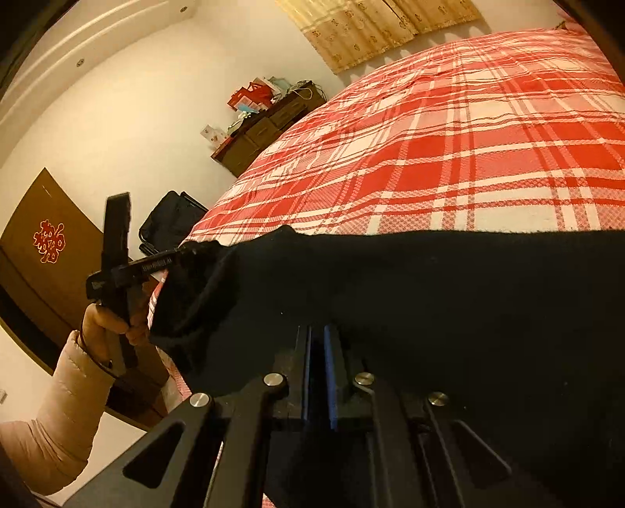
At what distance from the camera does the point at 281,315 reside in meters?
0.146

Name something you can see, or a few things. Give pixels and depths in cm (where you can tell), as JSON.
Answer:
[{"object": "black bag", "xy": [171, 222], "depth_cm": 161.1}, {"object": "brown door", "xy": [42, 254]}, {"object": "brown dresser", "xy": [270, 129], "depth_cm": 167.3}]

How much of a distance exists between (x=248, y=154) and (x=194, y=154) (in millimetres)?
550

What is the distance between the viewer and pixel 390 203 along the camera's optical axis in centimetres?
13.5

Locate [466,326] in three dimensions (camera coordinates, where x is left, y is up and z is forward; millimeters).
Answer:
(-52, -20, 69)

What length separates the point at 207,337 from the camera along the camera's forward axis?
18.4 cm

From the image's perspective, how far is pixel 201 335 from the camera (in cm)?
18.9

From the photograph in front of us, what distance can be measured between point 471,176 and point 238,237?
24.9 centimetres

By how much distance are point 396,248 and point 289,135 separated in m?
0.556

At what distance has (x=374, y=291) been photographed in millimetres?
107

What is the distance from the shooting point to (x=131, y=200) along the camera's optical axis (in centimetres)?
147.6

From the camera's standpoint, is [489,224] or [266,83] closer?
[489,224]

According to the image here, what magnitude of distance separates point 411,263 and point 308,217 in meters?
0.116

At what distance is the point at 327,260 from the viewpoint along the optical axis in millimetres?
133

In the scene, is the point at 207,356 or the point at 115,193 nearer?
the point at 207,356

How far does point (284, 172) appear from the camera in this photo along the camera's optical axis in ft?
1.102

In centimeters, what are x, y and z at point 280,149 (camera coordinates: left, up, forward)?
(7.5, 26.5, 48.1)

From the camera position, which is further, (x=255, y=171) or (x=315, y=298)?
(x=255, y=171)
